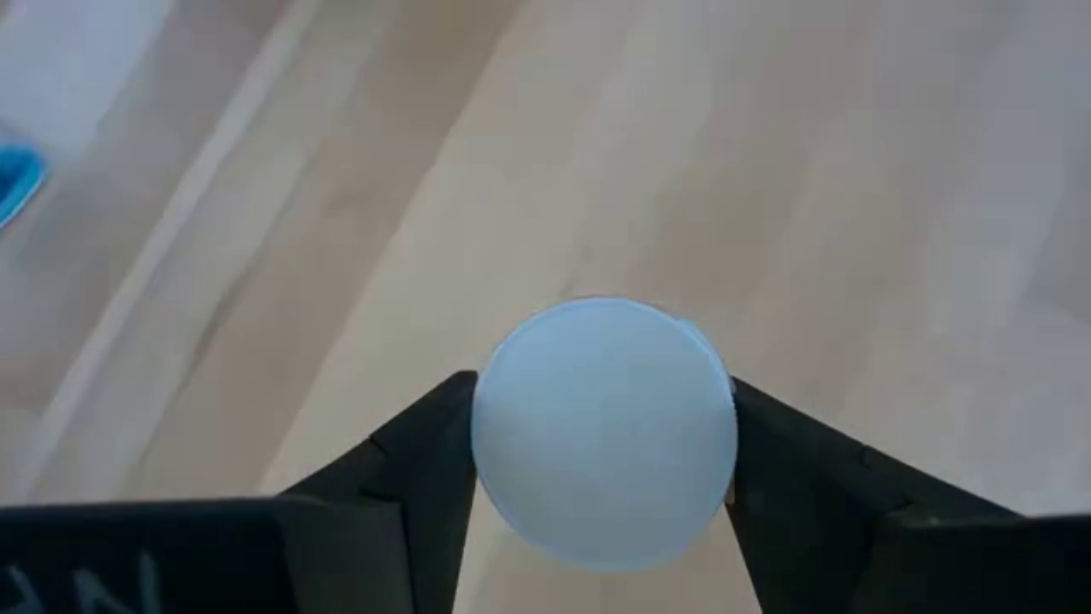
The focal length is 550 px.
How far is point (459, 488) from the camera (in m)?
0.09
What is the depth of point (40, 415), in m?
0.22
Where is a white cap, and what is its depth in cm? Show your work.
Pixel: (604, 408)
Edges: (605, 299), (605, 570)
Apparent size = 570 - 299 = 271 px
Real size ≈ 4.4 cm
Depth = focal length * real size / apparent size = 550 * 4.4 / 271 = 8.9 cm
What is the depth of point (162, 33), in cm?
24.3
